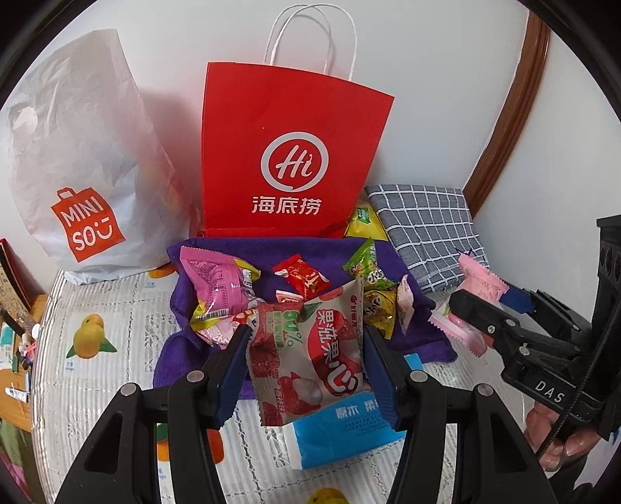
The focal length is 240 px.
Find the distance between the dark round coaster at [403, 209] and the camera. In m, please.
There isn't a dark round coaster in this view.

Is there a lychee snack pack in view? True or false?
True.

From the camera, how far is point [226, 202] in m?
Depth: 0.289 metres.

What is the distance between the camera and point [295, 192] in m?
It's roughly 0.304 metres from the lens.

